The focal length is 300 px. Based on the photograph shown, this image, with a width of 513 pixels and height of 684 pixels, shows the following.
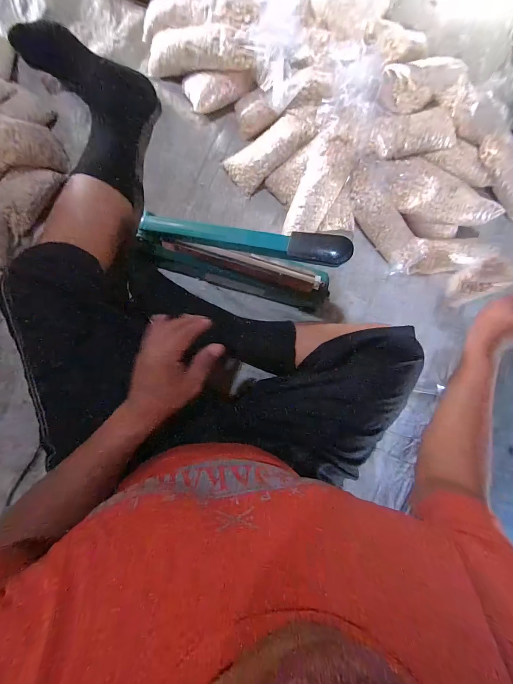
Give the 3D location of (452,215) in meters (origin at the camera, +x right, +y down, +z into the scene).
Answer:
(0.420, -0.271, 0.637)

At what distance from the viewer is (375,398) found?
1.807 feet

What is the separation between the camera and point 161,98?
63.0cm

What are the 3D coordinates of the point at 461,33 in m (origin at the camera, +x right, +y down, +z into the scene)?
(0.517, -0.779, 0.749)

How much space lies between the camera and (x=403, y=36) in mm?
599

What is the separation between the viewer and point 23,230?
56.6cm

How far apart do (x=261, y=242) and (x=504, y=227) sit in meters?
0.642

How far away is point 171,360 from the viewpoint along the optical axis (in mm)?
391

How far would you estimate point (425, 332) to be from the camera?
716 mm

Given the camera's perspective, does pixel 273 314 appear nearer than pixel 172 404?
No

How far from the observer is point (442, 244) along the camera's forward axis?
65.7 centimetres

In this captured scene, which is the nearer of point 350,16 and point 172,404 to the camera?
point 172,404

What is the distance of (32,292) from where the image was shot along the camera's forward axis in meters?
0.452

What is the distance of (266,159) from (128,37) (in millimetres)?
387

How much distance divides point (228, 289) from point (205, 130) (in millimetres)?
345

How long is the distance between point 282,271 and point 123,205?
0.329m

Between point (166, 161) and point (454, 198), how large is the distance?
2.003 ft

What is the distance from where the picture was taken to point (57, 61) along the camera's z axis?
540 millimetres

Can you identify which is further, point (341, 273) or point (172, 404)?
point (341, 273)

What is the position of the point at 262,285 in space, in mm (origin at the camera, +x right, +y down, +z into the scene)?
(13, -120, 630)

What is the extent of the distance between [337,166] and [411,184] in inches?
6.64
